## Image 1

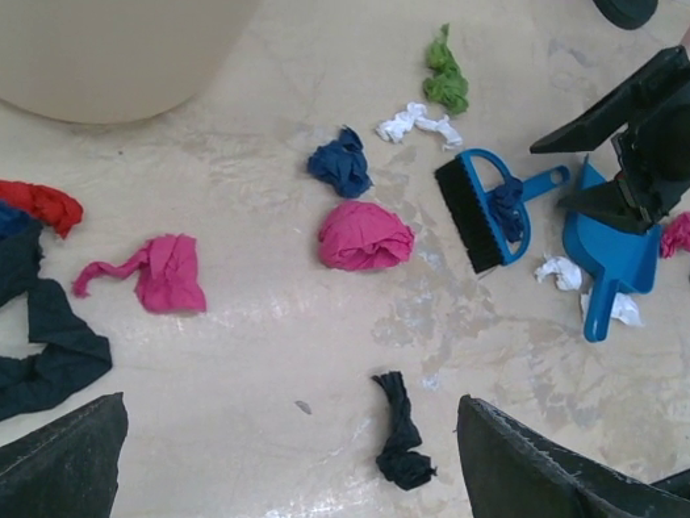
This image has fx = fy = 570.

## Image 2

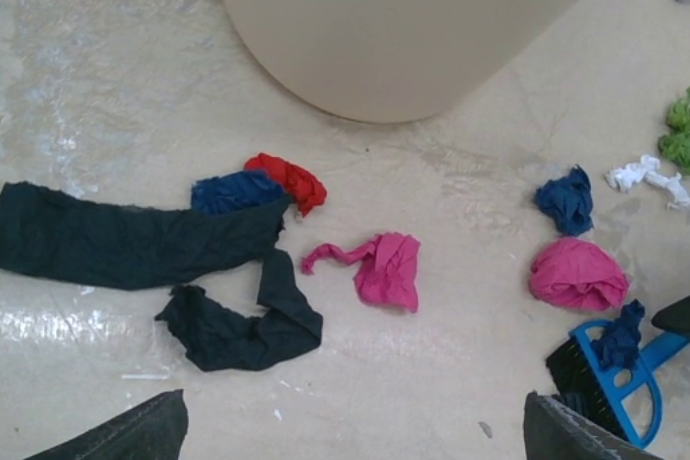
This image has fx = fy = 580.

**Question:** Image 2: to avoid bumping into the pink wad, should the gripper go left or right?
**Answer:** Left

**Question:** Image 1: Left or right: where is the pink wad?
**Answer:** Left

